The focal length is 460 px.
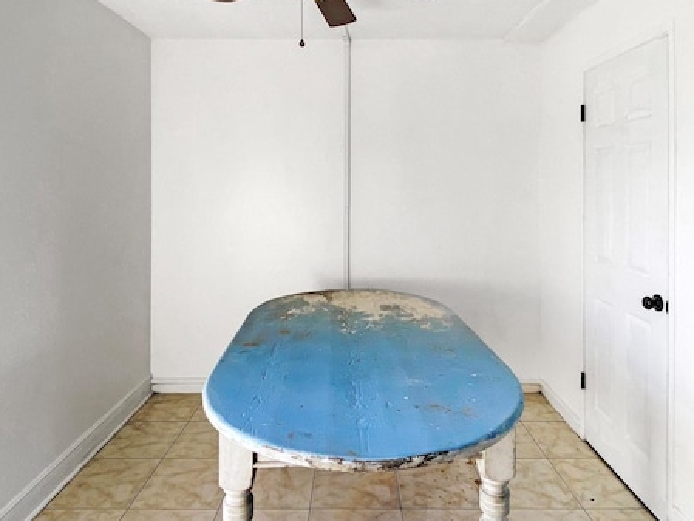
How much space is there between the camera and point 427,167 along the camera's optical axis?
3070 mm

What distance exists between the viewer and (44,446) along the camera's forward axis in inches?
83.6

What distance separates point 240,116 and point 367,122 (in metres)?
0.87

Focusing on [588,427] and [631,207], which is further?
[588,427]

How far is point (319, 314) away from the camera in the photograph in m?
2.24

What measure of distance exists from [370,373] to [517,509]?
116 centimetres

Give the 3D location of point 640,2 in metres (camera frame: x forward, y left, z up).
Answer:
(1.92, -1.28, 1.13)

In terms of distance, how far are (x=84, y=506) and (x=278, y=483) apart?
2.82ft

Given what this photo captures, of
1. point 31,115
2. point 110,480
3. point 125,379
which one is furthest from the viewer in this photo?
point 125,379

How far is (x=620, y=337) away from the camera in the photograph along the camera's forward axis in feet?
7.50

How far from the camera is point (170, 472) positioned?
239 cm

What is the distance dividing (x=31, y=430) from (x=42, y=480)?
244mm

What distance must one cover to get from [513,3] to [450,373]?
2.06m

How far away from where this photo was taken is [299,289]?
125 inches

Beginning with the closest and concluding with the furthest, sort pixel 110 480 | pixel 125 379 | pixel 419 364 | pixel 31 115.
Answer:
1. pixel 419 364
2. pixel 31 115
3. pixel 110 480
4. pixel 125 379

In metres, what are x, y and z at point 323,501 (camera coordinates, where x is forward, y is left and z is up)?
(2.18, 0.11, -1.07)

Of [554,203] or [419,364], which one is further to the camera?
[554,203]

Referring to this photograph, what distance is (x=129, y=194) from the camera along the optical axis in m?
2.79

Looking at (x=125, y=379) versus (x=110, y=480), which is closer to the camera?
(x=110, y=480)

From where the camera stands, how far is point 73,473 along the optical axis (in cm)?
233

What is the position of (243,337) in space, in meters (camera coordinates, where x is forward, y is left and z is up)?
(1.89, 0.42, -0.31)

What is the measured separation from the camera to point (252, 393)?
4.52 feet

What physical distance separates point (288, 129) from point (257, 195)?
500 millimetres
